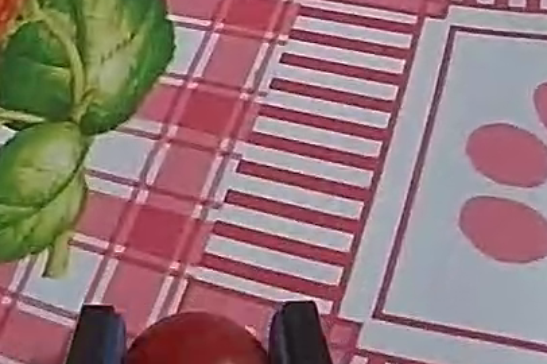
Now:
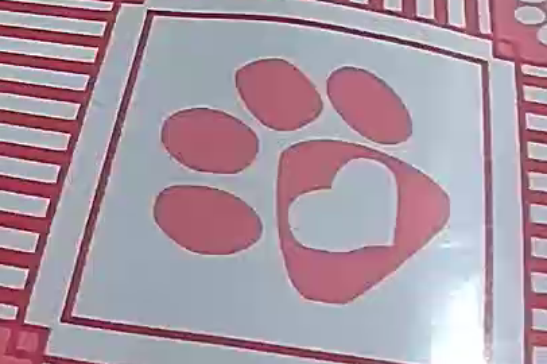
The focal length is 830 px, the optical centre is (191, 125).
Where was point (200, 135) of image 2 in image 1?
[501, 149]
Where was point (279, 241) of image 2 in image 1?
out of view
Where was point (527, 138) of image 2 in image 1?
out of view
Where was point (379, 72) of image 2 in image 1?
out of view
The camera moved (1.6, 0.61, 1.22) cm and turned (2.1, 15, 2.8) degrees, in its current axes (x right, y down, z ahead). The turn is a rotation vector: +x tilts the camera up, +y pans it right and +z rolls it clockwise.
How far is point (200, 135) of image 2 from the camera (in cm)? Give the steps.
Same point in image 1: (501, 149)
Lens distortion: too large to triangulate
Estimated depth ≈ 13.9 cm
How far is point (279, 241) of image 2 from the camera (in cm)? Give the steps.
Same point in image 1: out of view, so can't triangulate
Estimated depth ≈ 12.7 cm
